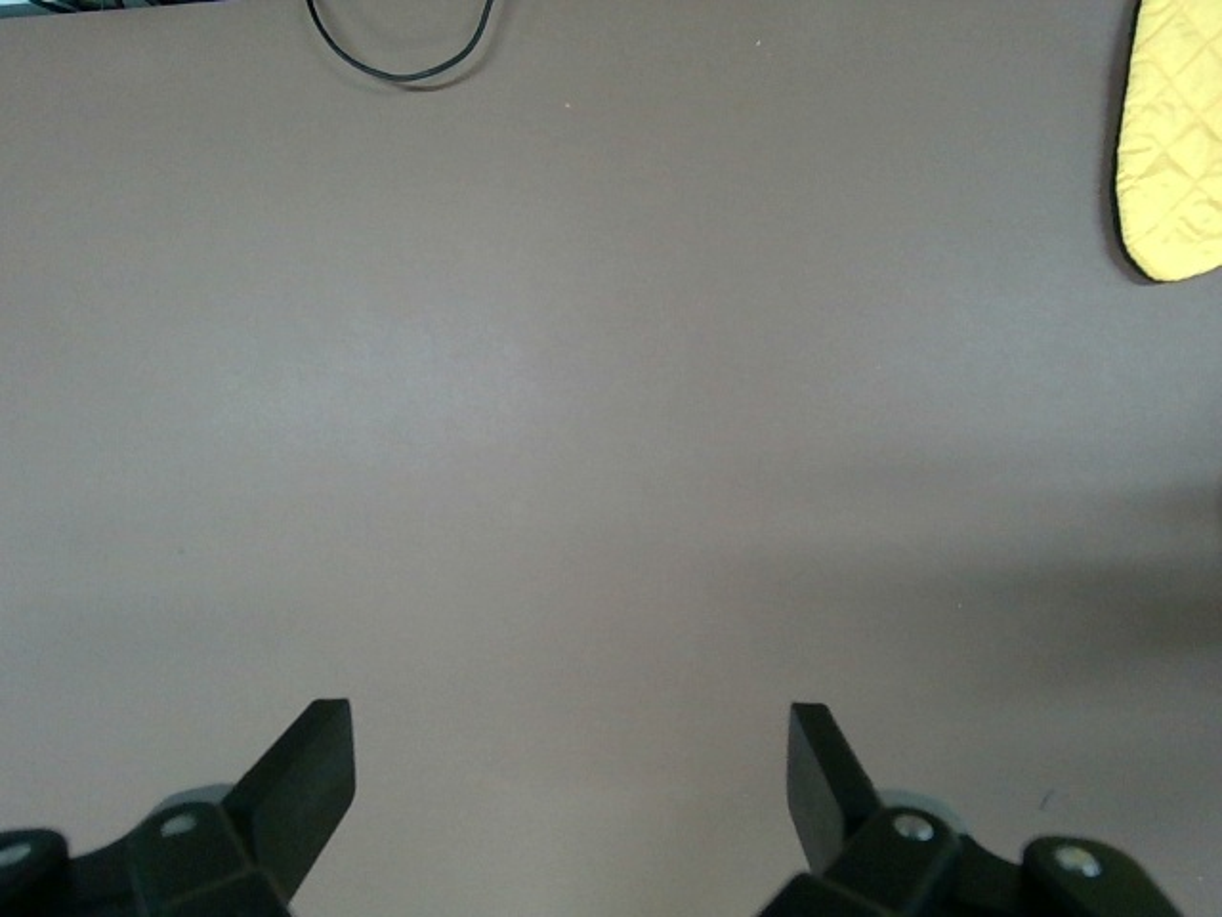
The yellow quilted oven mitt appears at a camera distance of 547 mm.
